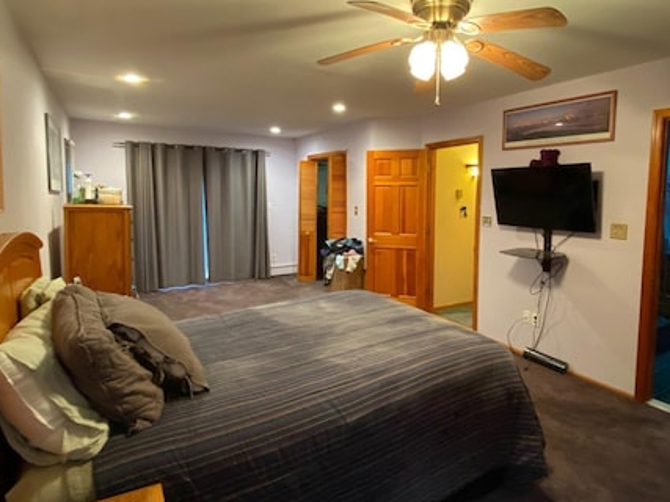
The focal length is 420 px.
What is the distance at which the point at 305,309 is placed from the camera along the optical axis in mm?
2875

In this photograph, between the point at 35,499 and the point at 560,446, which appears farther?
the point at 560,446

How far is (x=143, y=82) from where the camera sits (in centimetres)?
360

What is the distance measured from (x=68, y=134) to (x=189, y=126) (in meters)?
1.39

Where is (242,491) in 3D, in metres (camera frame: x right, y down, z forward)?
(-0.29, 0.78, 1.47)

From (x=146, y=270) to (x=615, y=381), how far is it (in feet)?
18.7

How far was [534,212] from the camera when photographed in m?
3.32

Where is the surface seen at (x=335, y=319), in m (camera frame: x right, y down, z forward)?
(0.02, 0.41, 2.65)

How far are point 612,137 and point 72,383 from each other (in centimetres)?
344

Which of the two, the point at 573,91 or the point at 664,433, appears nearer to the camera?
the point at 664,433

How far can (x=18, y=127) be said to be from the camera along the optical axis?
236 centimetres

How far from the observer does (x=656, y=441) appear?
95.3 inches

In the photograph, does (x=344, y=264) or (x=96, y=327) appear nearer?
(x=96, y=327)

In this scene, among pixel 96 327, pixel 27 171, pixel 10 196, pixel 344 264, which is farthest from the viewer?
pixel 344 264

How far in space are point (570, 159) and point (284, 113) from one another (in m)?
3.05

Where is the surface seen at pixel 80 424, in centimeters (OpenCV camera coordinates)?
(-76, 52, 140)

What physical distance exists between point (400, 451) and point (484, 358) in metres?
0.64

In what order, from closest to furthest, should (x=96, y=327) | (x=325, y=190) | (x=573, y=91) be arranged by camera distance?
(x=96, y=327)
(x=573, y=91)
(x=325, y=190)

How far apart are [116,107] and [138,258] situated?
2150 millimetres

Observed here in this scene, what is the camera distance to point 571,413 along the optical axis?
276 cm

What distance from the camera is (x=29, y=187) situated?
259 centimetres

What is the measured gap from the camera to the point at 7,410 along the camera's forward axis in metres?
1.28

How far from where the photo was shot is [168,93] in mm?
3940
